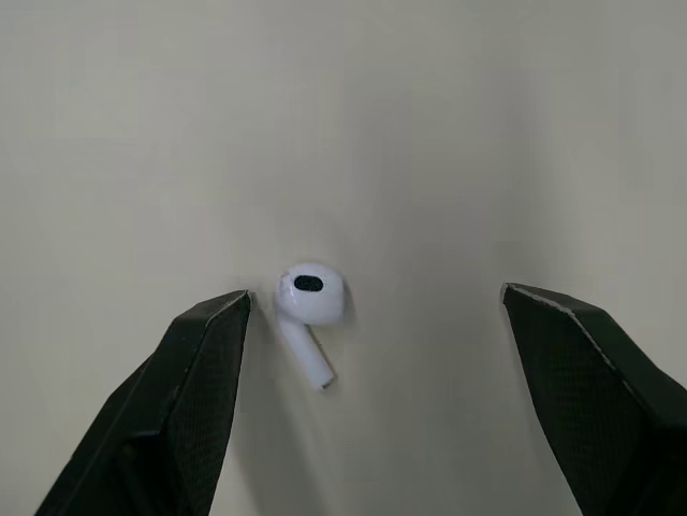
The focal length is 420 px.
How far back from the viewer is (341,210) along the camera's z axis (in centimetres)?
10.1

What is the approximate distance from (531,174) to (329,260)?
0.056 m

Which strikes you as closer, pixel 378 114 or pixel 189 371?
pixel 189 371

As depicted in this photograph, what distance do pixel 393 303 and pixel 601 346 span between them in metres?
0.047

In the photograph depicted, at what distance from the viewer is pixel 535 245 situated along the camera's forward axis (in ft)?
0.349

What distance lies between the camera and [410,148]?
0.332ft

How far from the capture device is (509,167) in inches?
4.11

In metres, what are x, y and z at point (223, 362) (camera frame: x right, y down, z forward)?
(-0.023, 0.019, 0.080)

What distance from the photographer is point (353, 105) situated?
9.9cm

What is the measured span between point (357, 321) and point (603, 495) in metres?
0.058

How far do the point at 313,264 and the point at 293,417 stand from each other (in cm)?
3.9

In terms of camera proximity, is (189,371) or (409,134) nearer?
(189,371)

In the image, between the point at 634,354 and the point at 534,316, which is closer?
the point at 634,354

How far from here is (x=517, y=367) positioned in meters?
0.105

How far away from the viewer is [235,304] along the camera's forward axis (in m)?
0.087

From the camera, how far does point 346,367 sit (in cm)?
10.3

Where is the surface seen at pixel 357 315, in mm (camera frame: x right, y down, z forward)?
(3, 13, 102)

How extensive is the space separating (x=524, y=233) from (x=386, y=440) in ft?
0.207

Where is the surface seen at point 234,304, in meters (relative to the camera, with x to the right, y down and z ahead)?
(-0.023, 0.009, 0.087)

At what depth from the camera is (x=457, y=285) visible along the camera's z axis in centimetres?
10.4
